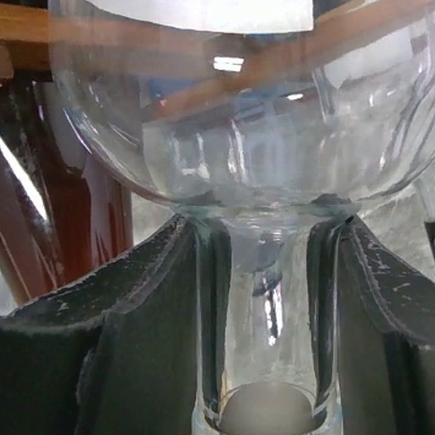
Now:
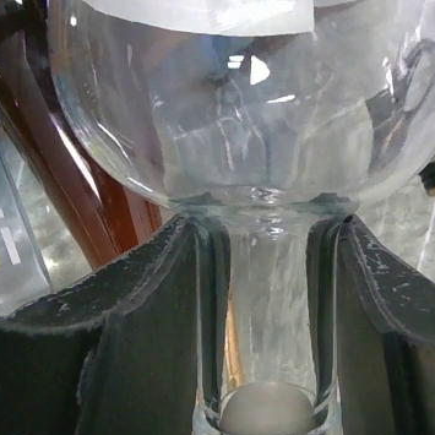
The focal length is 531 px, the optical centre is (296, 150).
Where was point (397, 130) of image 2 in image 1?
moved
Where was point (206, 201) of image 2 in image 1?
moved
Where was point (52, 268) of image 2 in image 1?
hidden
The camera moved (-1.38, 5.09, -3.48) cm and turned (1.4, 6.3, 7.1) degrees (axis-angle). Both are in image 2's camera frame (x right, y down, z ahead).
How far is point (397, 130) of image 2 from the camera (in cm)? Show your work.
Same point in image 1: it moved, so can't triangulate
Depth ≈ 11.3 cm
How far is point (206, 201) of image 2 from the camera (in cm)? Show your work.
Same point in image 1: it moved, so can't triangulate
Depth ≈ 11.1 cm
